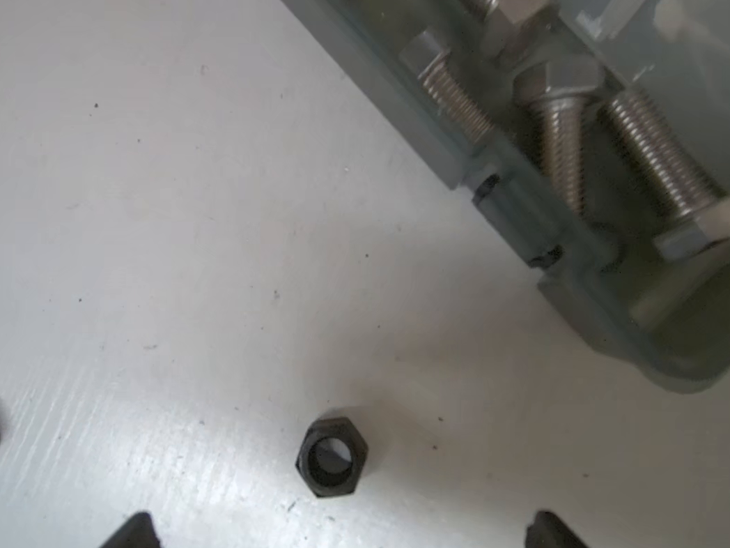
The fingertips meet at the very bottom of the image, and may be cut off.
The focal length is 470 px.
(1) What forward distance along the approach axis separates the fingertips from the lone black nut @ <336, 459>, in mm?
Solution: 51 mm
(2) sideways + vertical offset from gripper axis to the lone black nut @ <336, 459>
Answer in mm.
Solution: left 1 mm, down 35 mm
